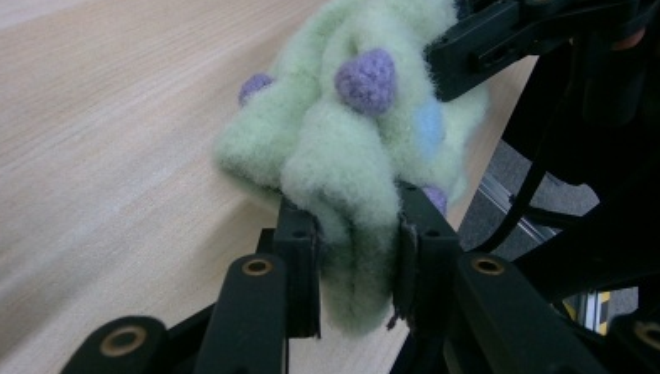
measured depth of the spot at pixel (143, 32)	15.2 cm
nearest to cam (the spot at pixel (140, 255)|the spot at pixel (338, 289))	the spot at pixel (338, 289)
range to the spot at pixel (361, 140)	8.4 cm
